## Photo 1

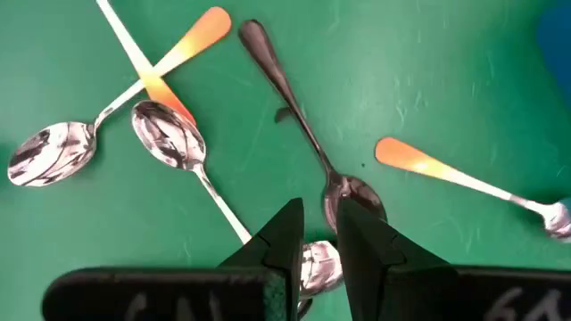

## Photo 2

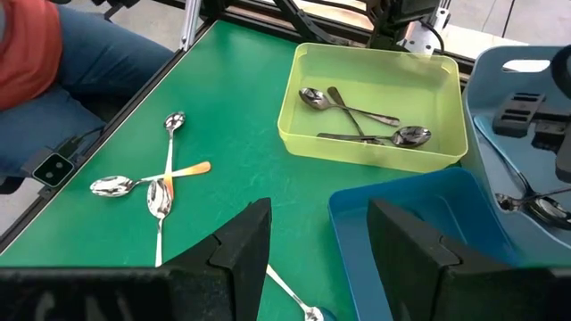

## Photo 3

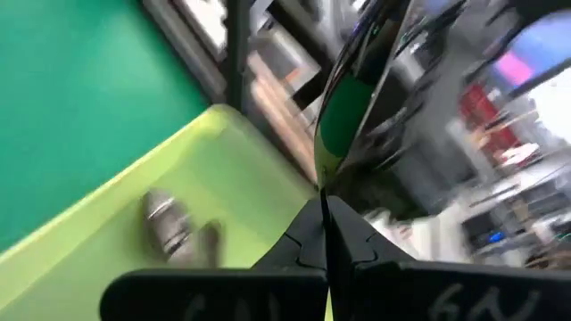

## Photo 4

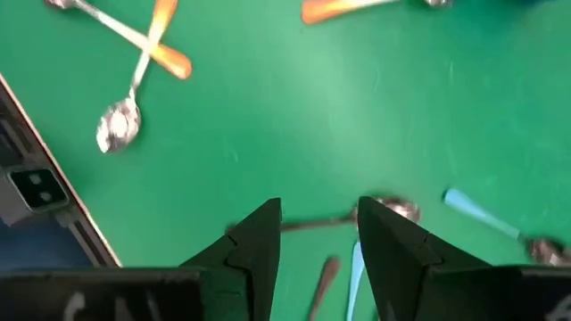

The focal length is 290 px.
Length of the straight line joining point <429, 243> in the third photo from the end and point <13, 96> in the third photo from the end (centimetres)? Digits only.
75

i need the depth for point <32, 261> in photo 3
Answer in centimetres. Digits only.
14

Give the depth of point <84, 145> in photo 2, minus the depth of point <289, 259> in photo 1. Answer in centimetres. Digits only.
41

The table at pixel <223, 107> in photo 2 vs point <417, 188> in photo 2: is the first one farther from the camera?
yes

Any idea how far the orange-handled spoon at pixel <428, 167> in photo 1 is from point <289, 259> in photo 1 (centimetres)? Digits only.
18

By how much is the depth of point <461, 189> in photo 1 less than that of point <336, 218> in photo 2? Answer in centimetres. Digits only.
19

